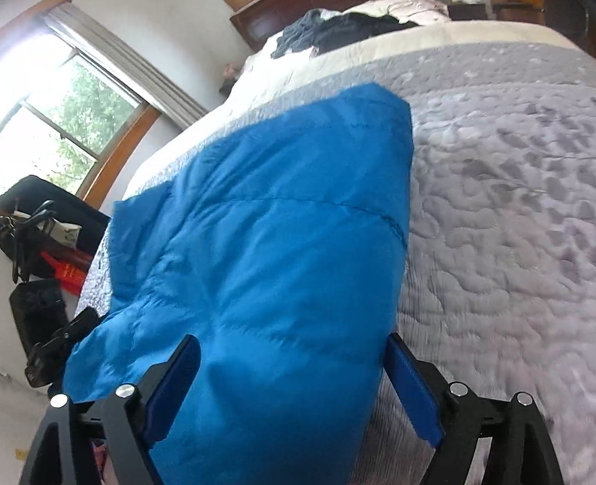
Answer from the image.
Check: pixel [102, 135] nearer than 300 cm to camera?
yes
I want to know how far pixel [165, 106] is from the camera. Round it.
about 166 cm
Could you estimate how far pixel [427, 271] is from the camera? Round it.
about 16 cm
Of pixel [127, 180] and pixel [466, 366], which lies nearer to the camera?
pixel [466, 366]
